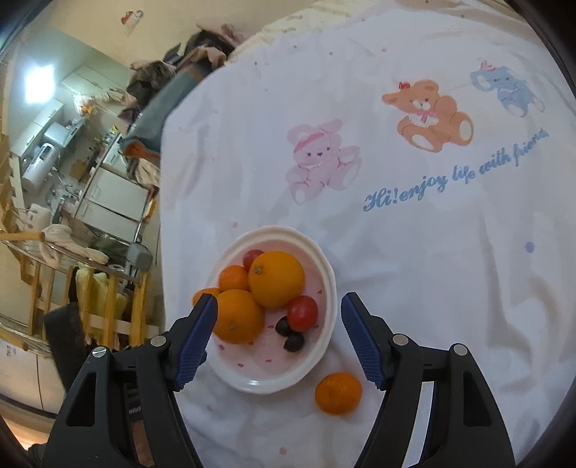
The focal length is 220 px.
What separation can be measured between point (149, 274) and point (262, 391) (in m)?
1.45

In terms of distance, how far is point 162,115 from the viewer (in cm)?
47.0

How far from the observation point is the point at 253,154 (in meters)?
0.37

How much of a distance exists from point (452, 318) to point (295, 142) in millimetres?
311

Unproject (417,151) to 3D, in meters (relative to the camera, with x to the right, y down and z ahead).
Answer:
(0.153, -0.098, 0.199)

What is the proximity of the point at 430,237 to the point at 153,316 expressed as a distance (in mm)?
1758

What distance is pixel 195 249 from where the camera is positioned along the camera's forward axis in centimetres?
35.5

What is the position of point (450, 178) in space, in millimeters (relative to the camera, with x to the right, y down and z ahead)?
(173, -61, 168)

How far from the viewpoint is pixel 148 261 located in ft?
5.55

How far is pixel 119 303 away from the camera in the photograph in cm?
142.2

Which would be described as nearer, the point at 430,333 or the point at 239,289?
the point at 430,333

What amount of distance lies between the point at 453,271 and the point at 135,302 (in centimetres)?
166.6

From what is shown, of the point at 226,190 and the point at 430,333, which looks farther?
the point at 226,190

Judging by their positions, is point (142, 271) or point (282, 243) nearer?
point (282, 243)

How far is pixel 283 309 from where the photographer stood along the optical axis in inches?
9.65

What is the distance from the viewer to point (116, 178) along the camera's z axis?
2052 mm

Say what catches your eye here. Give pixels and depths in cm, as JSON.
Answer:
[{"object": "tablecloth", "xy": [432, 252], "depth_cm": 16.5}]

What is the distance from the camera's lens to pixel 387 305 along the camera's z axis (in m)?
0.18
